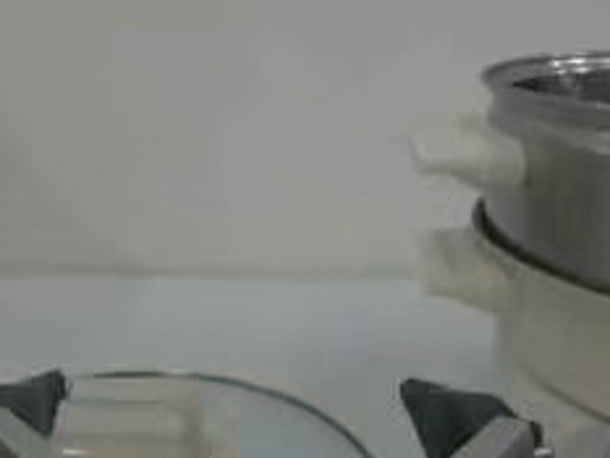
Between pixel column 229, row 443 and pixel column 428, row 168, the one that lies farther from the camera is pixel column 229, row 443.
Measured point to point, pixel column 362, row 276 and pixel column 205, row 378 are 221 millimetres apart.
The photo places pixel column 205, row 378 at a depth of 606 millimetres.
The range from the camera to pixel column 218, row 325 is 684 millimetres.
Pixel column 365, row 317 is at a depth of 700 millimetres.
